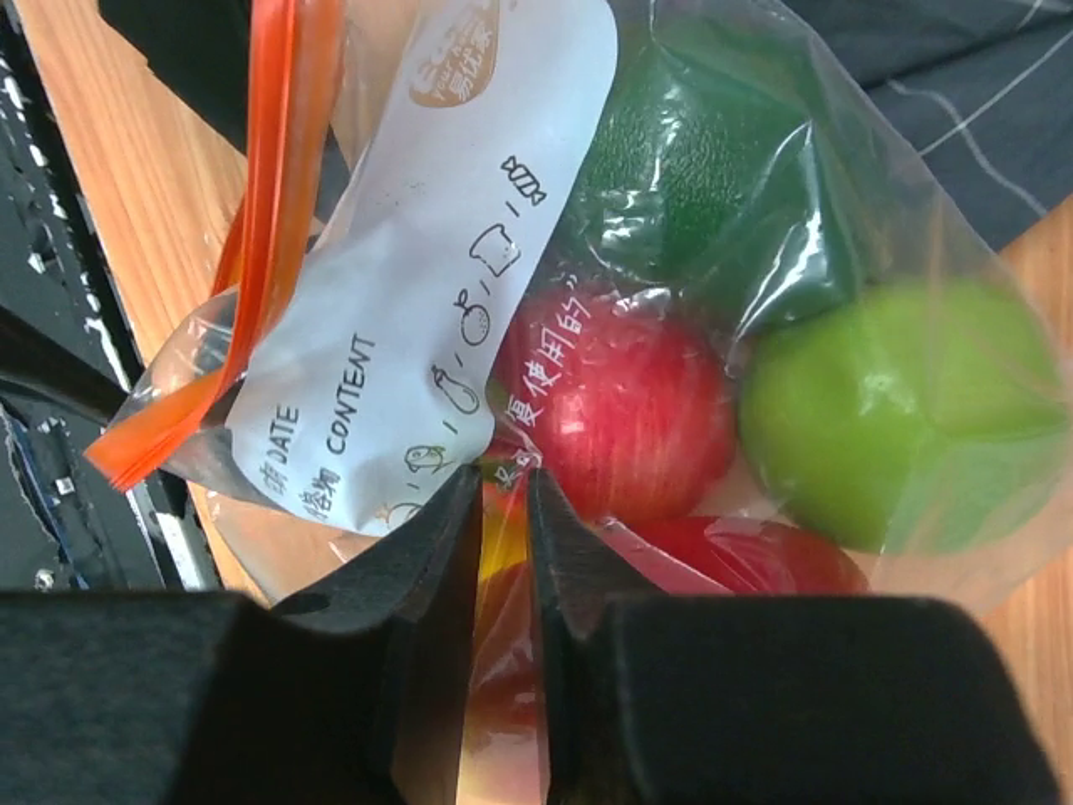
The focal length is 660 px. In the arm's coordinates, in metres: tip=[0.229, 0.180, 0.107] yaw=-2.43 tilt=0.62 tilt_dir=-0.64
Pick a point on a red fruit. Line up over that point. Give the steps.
Red fruit: pixel (621, 394)
Where the gripper would land: (503, 483)
Offset right in the picture ≈ 0.026 m
Offset up in the picture ≈ 0.019 m
Picture right, in the arm's axes = (cos(yaw), sin(yaw)) = (cos(-2.43), sin(-2.43)) = (-0.757, -0.653)
Picture up, in the arm's axes = (-sin(yaw), cos(yaw)) = (0.653, -0.757)
Move = offset right × picture right + offset up × picture up = 0.026 × (-0.757, -0.653) + 0.019 × (0.653, -0.757) = (-0.007, -0.031) m
New position = tip + move = (0.229, 0.180) + (-0.007, -0.031) = (0.222, 0.149) m
Distance to move = √((-0.007)² + (-0.031)²) = 0.032 m
Lined up before moving (within 0.02 m)? 0.032 ≥ 0.02, so no
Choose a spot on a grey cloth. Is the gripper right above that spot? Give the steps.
Grey cloth: pixel (969, 76)
Where the gripper would land: (503, 483)
Offset right in the picture ≈ 0.120 m
Offset up in the picture ≈ 0.099 m
Picture right, in the arm's axes = (cos(yaw), sin(yaw)) = (cos(-2.43), sin(-2.43)) = (-0.757, -0.653)
Picture up, in the arm's axes = (-sin(yaw), cos(yaw)) = (0.653, -0.757)
Move = offset right × picture right + offset up × picture up = 0.120 × (-0.757, -0.653) + 0.099 × (0.653, -0.757) = (-0.026, -0.153) m
New position = tip + move = (0.229, 0.180) + (-0.026, -0.153) = (0.203, 0.027) m
Distance to move = √((-0.026)² + (-0.153)²) = 0.155 m
Lined up (within 0.02 m)? 0.155 ≥ 0.02, so no
